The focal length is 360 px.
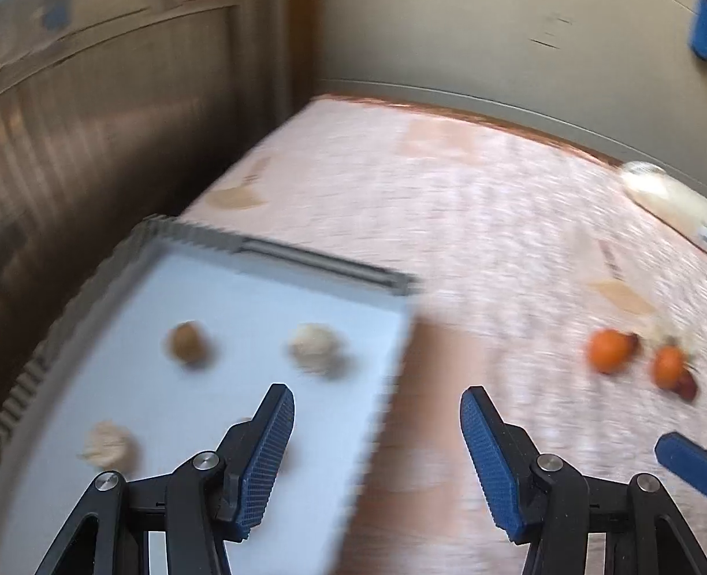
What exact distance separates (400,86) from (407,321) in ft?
2.08

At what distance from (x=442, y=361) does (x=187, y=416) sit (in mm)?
161

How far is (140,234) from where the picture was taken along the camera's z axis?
0.823 feet

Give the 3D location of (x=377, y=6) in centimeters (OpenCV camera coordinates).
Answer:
(3.7, -57.2, 55.4)

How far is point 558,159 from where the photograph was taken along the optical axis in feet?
1.45

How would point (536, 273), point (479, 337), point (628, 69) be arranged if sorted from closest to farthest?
1. point (479, 337)
2. point (536, 273)
3. point (628, 69)

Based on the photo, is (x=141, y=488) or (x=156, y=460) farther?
(x=156, y=460)

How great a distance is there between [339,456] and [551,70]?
765 millimetres

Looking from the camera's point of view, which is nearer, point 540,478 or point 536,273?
point 540,478

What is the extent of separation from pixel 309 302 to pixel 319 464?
111 mm

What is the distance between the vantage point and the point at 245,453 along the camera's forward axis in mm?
79

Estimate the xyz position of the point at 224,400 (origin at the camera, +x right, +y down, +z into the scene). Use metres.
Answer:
(-0.077, 0.065, 0.193)

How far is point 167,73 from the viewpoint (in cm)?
35.7

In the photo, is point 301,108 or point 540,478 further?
point 301,108

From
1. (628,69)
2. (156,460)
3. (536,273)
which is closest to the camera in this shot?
(156,460)

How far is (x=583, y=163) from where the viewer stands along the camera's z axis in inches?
17.45

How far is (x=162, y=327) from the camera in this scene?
22.5 cm

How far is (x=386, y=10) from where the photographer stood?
0.56 metres

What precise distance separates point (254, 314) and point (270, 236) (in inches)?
3.40

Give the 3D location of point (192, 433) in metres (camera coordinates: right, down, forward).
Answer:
(-0.094, 0.082, 0.177)

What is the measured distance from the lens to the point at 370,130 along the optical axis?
1.480 feet

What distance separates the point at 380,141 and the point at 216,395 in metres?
0.36

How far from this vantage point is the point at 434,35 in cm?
57.2
